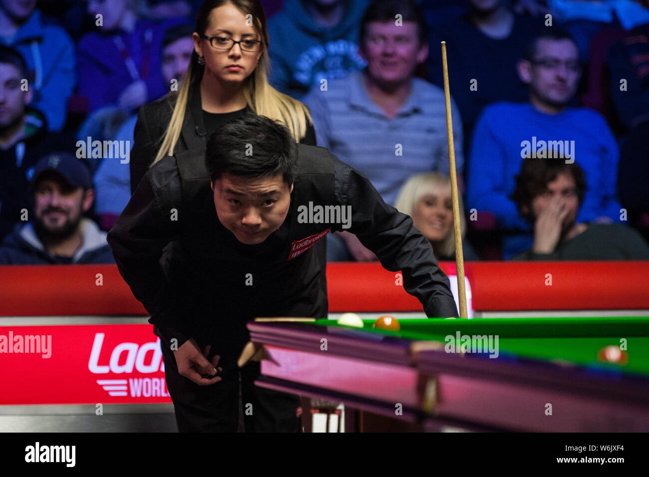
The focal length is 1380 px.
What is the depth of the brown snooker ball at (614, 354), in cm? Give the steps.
Edge pixels: (598, 352), (628, 357)
Real size ≈ 6.2 cm
Apparent size = √((628 - 598)² + (357 - 352)²) = 30 px
Distance from the camera = focal length × real size / apparent size = 1380 × 6.2 / 30 = 285.2 cm
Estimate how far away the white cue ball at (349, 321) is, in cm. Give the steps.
Edge pixels: (337, 319), (363, 324)
Real size ≈ 6.7 cm
Apparent size = √((363 - 337)² + (324 - 319)²) = 26 px
Distance from the camera = focal length × real size / apparent size = 1380 × 6.7 / 26 = 355.6 cm
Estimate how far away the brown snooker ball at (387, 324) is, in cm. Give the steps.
Edge pixels: (374, 323), (400, 326)
Real size ≈ 6.2 cm
Apparent size = √((400 - 374)² + (326 - 323)²) = 26 px
Distance from the camera = focal length × real size / apparent size = 1380 × 6.2 / 26 = 329.1 cm
